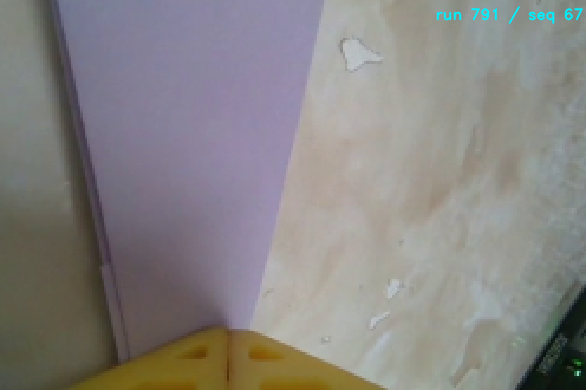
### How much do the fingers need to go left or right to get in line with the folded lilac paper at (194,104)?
That's 5 millimetres to the left.

